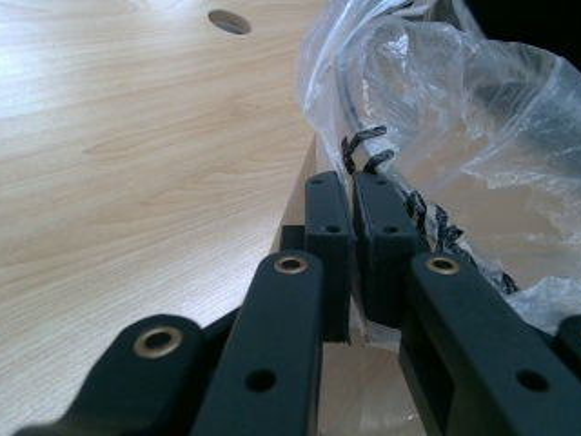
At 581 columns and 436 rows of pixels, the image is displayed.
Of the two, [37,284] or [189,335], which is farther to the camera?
[37,284]

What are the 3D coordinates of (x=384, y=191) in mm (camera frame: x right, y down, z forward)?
(24, -7, 99)

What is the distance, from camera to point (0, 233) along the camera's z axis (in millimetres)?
222

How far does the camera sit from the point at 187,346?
0.205 ft

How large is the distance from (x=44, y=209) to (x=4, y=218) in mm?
19

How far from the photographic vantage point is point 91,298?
215mm

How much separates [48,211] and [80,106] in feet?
0.323

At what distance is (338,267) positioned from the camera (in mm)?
86

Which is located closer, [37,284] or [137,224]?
[37,284]

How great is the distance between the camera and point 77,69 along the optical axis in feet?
1.051

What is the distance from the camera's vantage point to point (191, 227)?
26.1 centimetres

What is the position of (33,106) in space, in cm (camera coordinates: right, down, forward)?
(-17.5, -7.7, 28.3)

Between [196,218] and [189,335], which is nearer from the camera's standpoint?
[189,335]

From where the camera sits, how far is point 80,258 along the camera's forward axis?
226 millimetres

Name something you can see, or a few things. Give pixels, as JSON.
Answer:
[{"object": "bag", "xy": [525, 171]}]

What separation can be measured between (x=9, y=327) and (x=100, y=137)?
14.1cm

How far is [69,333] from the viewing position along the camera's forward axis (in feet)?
0.660

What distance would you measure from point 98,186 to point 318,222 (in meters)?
0.214
